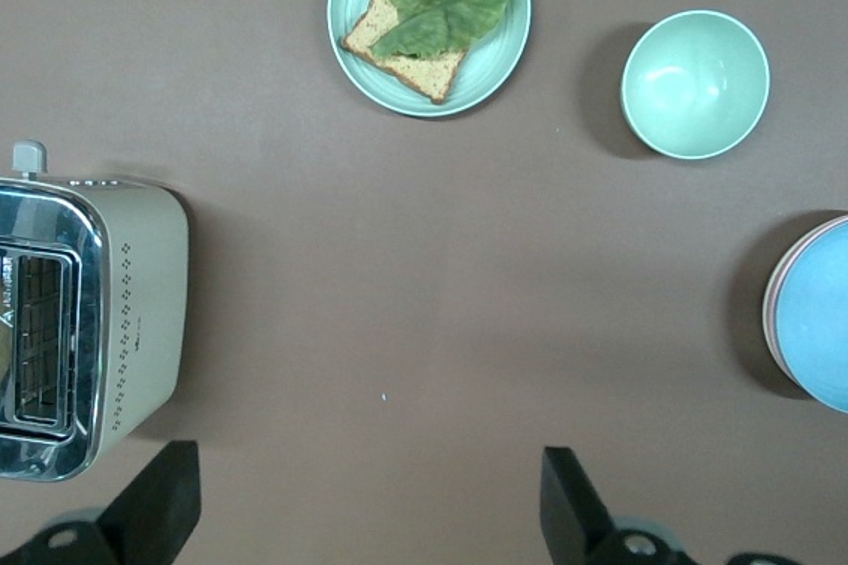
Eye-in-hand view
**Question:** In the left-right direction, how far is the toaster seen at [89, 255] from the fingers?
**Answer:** Centering the tool tip on the toaster seen at [89, 255] calls for a sideways translation of 24.1 cm left.

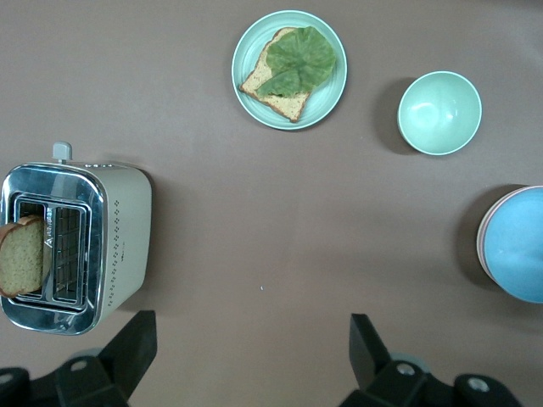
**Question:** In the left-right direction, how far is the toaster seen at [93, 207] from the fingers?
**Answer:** Centering the tool tip on the toaster seen at [93, 207] calls for a sideways translation of 24.1 cm left.

